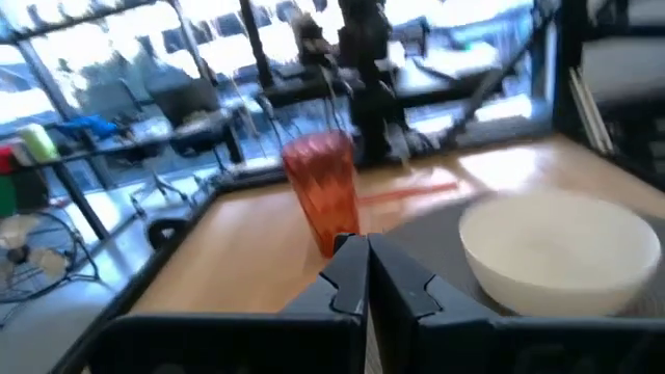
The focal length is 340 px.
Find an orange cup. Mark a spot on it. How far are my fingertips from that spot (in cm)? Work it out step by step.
Where the fingertips would meet: pixel (366, 249), depth: about 11.0 cm
Orange cup: pixel (317, 156), depth: about 41.4 cm
Ahead = object depth - fingertip depth = 41.4 - 11.0 = 30.4 cm
Right of the fingertips: about -3.2 cm
Down from the fingertips: about -6.1 cm
Total distance = sqrt(ahead^2 + right^2 + down^2) = sqrt(30.4^2 + (-3.2)^2 + (-6.1)^2) = 31.2 cm
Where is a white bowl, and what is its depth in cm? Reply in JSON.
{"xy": [562, 248], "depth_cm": 37.0}
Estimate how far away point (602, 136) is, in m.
0.56
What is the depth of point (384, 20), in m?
0.48
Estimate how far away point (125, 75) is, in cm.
322.5
